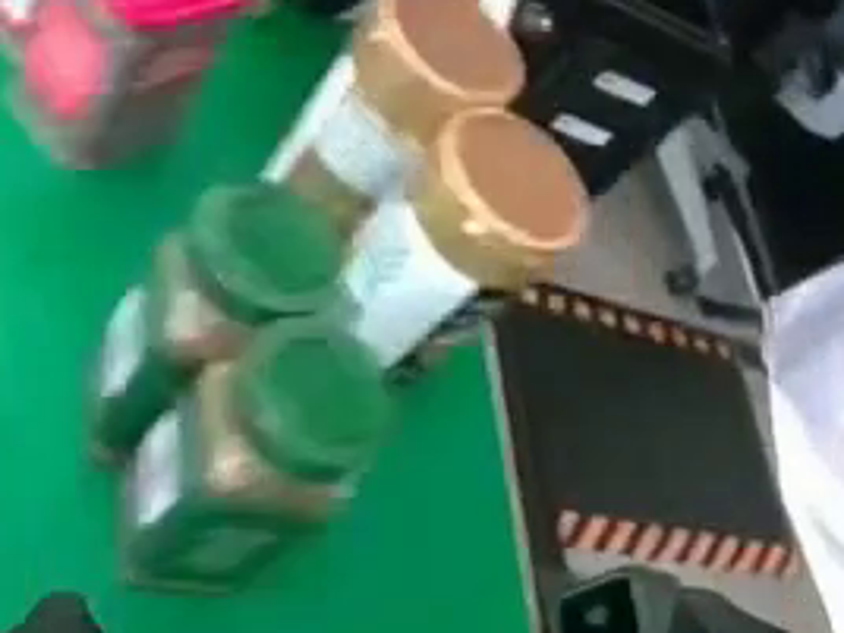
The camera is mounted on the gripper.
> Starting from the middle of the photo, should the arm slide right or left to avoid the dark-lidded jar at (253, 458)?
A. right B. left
A. right
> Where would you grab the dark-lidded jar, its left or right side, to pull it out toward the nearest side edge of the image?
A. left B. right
A. left
